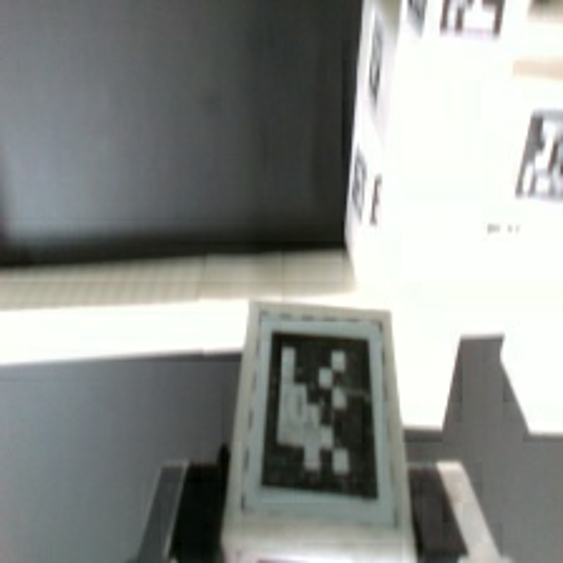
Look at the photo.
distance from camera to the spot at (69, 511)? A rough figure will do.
14 inches
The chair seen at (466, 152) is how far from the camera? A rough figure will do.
6 inches
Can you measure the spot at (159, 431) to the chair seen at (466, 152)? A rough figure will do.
10 inches
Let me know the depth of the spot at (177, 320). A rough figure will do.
10 inches
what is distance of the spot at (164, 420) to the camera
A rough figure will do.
12 inches
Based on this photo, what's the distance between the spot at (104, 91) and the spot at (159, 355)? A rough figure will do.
4 inches
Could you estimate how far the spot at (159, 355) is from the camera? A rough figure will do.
12 inches
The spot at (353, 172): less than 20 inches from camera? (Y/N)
Y
